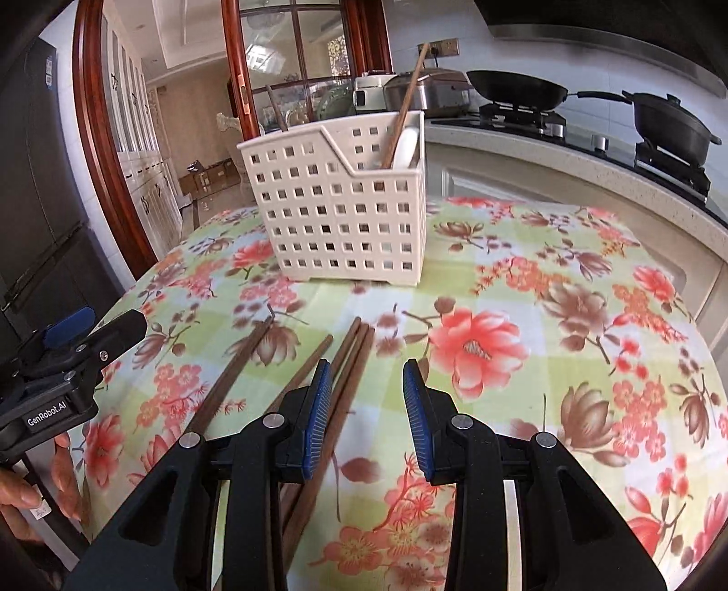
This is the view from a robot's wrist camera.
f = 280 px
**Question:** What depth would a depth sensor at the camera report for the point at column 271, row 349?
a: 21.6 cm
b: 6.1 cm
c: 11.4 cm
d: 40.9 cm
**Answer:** a

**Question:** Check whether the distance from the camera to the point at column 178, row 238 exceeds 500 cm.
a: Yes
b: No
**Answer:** b

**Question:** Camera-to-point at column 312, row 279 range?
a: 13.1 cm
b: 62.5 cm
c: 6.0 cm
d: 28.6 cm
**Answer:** d

